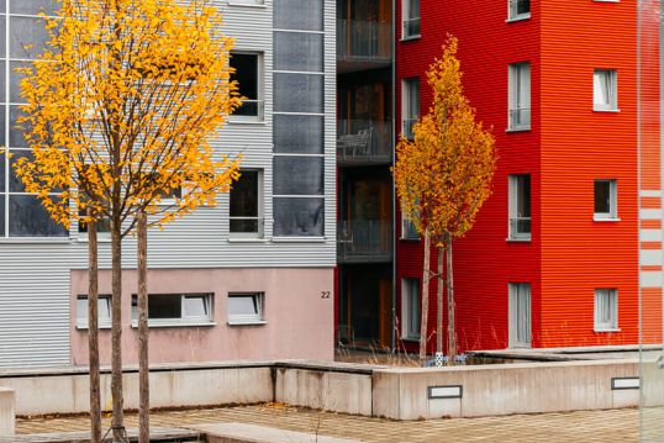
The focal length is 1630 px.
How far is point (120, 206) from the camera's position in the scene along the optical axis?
13349mm

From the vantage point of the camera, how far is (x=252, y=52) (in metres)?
40.6

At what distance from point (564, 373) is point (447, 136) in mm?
16557

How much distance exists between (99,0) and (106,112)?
0.98 metres

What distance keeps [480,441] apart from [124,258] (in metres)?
20.0

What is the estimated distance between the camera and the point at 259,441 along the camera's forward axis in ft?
43.9

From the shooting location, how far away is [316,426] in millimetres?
19717

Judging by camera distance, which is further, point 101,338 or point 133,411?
point 101,338

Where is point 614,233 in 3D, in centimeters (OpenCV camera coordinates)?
(736, 32, 4305)

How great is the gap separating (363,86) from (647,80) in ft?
142

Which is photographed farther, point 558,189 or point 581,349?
point 558,189

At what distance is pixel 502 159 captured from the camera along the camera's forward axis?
43399mm

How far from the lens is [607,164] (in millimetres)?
42997

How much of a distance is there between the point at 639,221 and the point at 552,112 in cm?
3676

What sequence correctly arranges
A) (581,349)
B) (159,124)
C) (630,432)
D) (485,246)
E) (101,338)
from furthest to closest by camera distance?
1. (485,246)
2. (101,338)
3. (581,349)
4. (630,432)
5. (159,124)

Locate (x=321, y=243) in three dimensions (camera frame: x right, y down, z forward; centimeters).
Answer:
(-27, 56, 4141)

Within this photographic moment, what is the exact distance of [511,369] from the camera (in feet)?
72.8

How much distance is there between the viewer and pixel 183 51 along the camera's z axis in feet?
44.0

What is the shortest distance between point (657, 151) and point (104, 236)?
1428 inches

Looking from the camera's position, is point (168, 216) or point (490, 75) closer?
point (168, 216)

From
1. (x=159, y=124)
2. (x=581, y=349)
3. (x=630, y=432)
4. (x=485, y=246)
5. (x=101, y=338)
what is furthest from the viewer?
(x=485, y=246)

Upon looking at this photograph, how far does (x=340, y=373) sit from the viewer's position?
22.4 m

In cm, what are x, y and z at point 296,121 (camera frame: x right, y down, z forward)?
(-89, -253, 4119)
